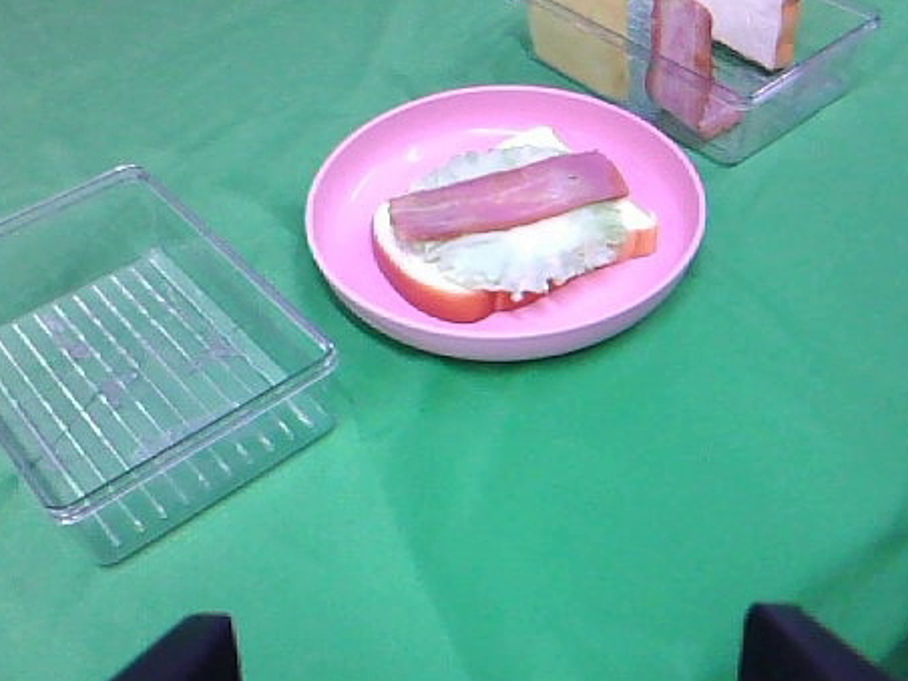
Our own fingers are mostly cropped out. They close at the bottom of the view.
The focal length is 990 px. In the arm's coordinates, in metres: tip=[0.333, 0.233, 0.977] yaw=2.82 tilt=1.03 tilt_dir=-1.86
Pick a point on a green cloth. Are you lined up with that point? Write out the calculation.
Green cloth: pixel (491, 591)
Where the gripper would land if lowered vertically: below the image
Offset right in the image ≈ -0.002 m
Offset up in the image ≈ 0.147 m
Image right, in the arm's axes = (cos(yaw), sin(yaw)) = (cos(2.82), sin(2.82)) = (-0.949, 0.316)
Image up, in the arm's axes = (-sin(yaw), cos(yaw)) = (-0.316, -0.949)
Move = offset right × image right + offset up × image up = -0.002 × (-0.949, 0.316) + 0.147 × (-0.316, -0.949) = (-0.045, -0.140) m
Target = tip + move = (0.333, 0.233) + (-0.045, -0.140) = (0.288, 0.093) m
Length of the move = √((-0.045)² + (-0.140)²) = 0.147 m
Lined up (within 0.02 m)? 0.147 ≥ 0.02, so no
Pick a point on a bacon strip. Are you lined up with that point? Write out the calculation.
Bacon strip: pixel (521, 195)
Where the gripper would land if lowered vertically: below the image
Offset right in the image ≈ 0.015 m
Offset up in the image ≈ 0.369 m
Image right, in the arm's axes = (cos(yaw), sin(yaw)) = (cos(2.82), sin(2.82)) = (-0.949, 0.316)
Image up, in the arm's axes = (-sin(yaw), cos(yaw)) = (-0.316, -0.949)
Move = offset right × image right + offset up × image up = 0.015 × (-0.949, 0.316) + 0.369 × (-0.316, -0.949) = (-0.131, -0.345) m
Target = tip + move = (0.333, 0.233) + (-0.131, -0.345) = (0.202, -0.112) m
Length of the move = √((-0.131)² + (-0.345)²) = 0.369 m
Lined up (within 0.02 m)? 0.369 ≥ 0.02, so no
